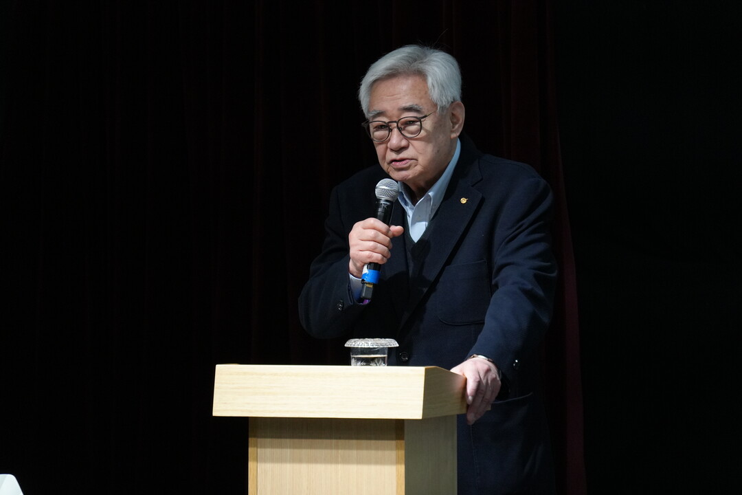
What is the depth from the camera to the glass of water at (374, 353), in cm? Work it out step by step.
Opposite edges: (344, 345), (398, 345)
Physical size across the line of sight: about 10.4 cm
Size in the image = 398 - 344 = 54 px
Focal length: about 5240 px
Depth = focal length * physical size / size in the image = 5240 * 10.4 / 54 = 1009.2 cm
